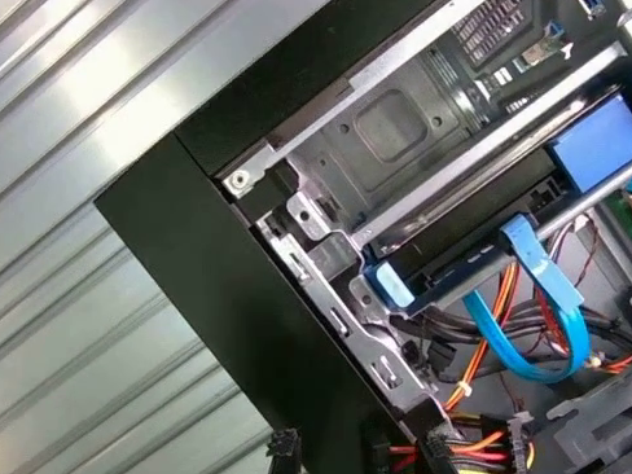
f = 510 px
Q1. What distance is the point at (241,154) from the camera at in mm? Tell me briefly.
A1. The camera is 161 mm from the point at (241,154).

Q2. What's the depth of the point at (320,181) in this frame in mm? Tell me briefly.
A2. Somewhere near 320 mm.

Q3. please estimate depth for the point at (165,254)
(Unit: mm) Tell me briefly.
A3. Approximately 166 mm.

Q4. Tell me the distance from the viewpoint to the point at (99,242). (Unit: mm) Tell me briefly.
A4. 347 mm.

